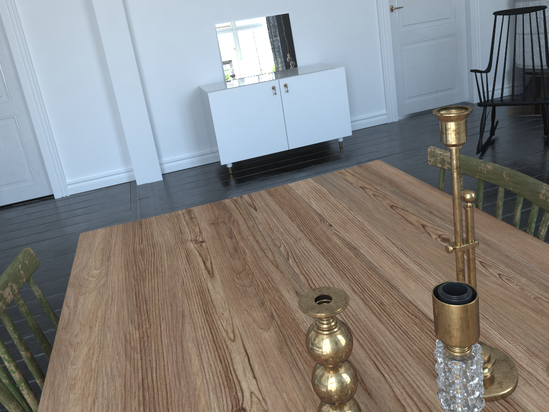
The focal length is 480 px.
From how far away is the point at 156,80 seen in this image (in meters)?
4.17

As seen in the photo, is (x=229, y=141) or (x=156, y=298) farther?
(x=229, y=141)

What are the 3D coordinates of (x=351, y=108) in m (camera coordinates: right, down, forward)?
(0.77, -0.98, 4.79)

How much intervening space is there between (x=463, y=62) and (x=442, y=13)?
588 mm

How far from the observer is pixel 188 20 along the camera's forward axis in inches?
161

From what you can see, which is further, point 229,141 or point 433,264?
point 229,141

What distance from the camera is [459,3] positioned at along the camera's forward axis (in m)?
4.80

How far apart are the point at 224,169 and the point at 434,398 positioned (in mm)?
3695

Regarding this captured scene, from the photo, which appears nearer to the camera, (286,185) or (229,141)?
(286,185)

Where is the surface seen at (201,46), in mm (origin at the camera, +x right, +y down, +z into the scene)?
(-657, -1415, 4183)

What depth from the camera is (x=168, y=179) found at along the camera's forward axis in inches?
168

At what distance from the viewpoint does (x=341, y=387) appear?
569 mm

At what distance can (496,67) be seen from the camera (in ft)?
12.5

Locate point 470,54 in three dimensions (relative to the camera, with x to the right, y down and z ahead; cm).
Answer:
(208, -160, 497)

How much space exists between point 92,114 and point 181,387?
3.75m

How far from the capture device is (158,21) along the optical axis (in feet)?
13.2

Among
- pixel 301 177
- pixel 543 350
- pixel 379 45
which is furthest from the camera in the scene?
pixel 379 45

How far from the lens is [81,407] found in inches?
32.0

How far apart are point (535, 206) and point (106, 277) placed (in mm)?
1024

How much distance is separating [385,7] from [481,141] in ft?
5.80

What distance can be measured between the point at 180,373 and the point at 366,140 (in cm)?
385

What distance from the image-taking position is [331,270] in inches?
42.8

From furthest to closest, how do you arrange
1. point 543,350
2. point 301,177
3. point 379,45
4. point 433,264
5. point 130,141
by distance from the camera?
point 379,45 > point 130,141 > point 301,177 > point 433,264 > point 543,350
